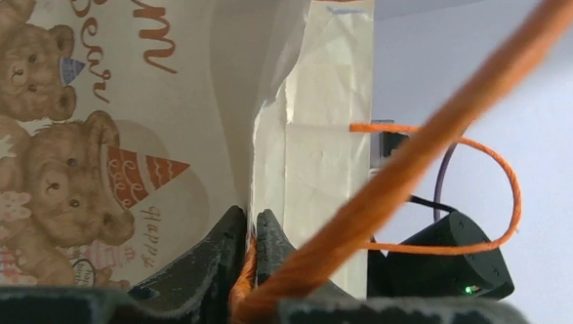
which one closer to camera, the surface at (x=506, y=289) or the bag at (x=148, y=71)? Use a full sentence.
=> In the comparison between the surface at (x=506, y=289) and the bag at (x=148, y=71), the closer to the camera is the bag at (x=148, y=71).
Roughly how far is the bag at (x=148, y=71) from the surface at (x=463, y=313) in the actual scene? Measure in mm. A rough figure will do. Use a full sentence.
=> The segment joining the bag at (x=148, y=71) and the surface at (x=463, y=313) has a length of 180 mm.
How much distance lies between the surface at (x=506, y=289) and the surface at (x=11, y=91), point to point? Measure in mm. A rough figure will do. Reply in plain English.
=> Straight-line distance, the surface at (x=506, y=289) to the surface at (x=11, y=91): 328 mm.
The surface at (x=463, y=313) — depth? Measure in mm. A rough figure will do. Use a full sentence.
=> The z-distance from the camera to the surface at (x=463, y=313) is 34 mm.
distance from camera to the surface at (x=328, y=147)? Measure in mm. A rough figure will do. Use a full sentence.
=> The distance from the camera to the surface at (x=328, y=147) is 269 mm.
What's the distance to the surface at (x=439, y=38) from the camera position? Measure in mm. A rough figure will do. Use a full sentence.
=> The distance between the lens and the surface at (x=439, y=38) is 941 mm.
